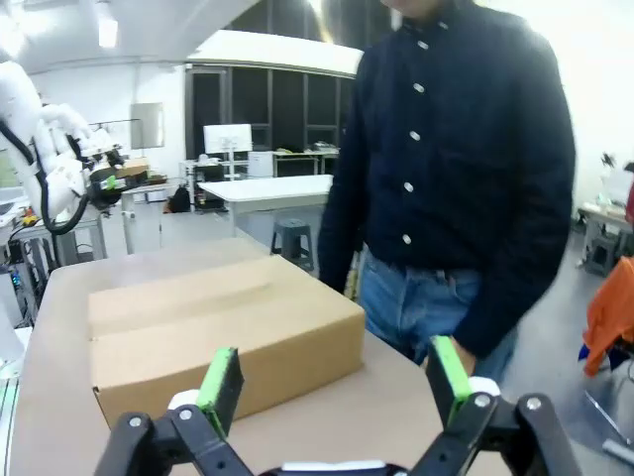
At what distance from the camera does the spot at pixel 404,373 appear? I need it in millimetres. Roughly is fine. 504
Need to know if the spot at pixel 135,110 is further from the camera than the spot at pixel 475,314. yep
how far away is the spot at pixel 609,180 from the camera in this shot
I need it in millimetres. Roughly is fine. 2563
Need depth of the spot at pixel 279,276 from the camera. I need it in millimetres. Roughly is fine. 575
